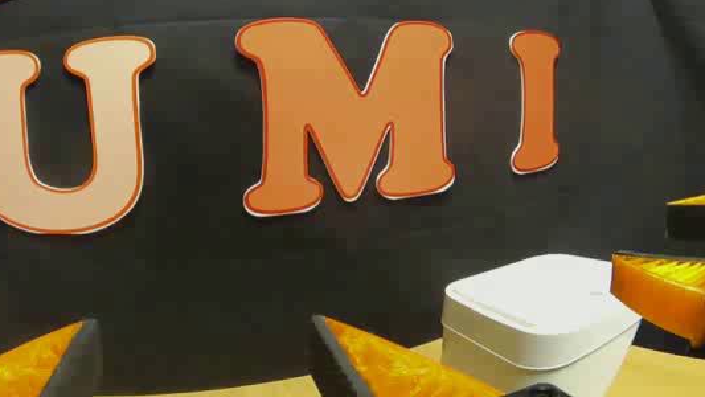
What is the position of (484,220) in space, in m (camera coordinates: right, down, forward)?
(0.228, 0.046, 0.698)

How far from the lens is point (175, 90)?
19.02 inches

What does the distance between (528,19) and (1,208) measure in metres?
0.933

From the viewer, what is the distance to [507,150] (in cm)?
69.7

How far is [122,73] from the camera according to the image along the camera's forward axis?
1.476 ft

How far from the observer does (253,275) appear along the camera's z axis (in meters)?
0.565

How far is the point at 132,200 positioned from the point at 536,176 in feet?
2.150

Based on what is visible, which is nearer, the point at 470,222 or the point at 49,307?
the point at 49,307

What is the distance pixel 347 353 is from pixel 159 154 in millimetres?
449

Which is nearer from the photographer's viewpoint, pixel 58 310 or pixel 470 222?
pixel 58 310

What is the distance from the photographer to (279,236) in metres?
0.569

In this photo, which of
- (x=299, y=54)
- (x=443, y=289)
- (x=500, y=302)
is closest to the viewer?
(x=500, y=302)

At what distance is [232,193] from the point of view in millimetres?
533

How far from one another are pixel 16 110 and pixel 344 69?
1.499 feet

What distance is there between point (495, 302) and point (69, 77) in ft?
1.909

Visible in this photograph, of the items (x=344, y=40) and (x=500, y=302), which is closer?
(x=500, y=302)

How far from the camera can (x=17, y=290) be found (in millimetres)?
438

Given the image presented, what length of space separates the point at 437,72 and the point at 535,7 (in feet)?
0.997

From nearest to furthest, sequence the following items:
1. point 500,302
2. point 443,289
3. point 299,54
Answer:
point 500,302 < point 299,54 < point 443,289

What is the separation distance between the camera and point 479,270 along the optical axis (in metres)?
0.717

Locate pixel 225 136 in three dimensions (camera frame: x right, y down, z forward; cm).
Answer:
(-16.1, -8.9, 51.8)

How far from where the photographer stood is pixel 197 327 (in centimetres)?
54.9

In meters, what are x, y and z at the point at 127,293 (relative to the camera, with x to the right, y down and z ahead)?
(-0.289, 0.156, 0.501)
